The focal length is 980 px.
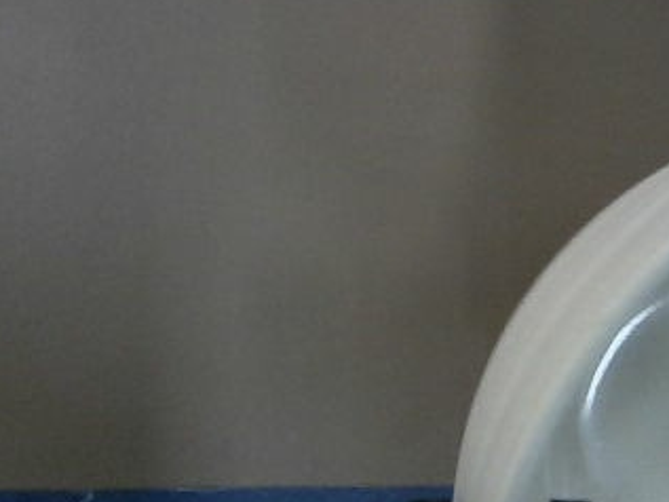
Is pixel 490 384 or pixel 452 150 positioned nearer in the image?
pixel 490 384

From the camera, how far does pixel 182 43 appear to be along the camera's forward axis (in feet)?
0.599

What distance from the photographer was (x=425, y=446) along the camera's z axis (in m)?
0.209

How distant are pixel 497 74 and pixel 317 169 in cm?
4.0

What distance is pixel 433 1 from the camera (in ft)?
0.611

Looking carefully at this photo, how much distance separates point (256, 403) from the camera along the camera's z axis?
0.202 m

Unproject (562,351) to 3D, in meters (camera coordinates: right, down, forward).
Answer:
(0.034, 0.015, 0.145)

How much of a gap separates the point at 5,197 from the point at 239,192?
0.138 feet

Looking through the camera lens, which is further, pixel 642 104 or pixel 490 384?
pixel 642 104

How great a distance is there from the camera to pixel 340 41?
186 mm

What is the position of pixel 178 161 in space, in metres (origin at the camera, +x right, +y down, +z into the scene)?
(-0.029, -0.017, 0.188)

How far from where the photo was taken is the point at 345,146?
0.191m

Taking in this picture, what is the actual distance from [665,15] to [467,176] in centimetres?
5.2

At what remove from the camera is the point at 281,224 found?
193mm

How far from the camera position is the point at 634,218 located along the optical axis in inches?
6.27

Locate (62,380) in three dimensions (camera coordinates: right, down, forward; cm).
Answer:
(-5.2, 2.5, 19.5)

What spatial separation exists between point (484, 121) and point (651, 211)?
0.048 metres

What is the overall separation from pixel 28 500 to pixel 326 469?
0.059 metres

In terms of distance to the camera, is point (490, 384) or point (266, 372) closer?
point (490, 384)

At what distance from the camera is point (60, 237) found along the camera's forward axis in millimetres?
189

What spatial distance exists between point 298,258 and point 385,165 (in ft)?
0.082
